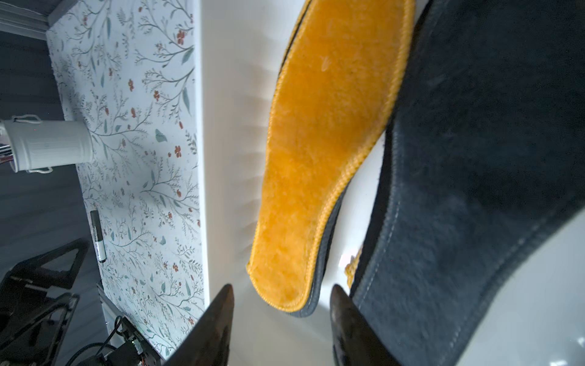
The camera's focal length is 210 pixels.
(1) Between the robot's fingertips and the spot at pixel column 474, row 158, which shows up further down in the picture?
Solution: The robot's fingertips
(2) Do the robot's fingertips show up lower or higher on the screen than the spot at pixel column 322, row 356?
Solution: Higher
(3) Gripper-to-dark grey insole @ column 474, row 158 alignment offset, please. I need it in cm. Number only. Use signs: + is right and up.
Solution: (8.7, 5.4)
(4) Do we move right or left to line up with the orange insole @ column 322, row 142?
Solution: right
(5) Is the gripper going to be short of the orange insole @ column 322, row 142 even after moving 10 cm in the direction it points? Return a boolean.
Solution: False
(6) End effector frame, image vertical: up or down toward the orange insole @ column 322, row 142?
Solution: up
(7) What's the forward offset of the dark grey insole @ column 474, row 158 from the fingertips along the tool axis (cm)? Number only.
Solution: 2.6
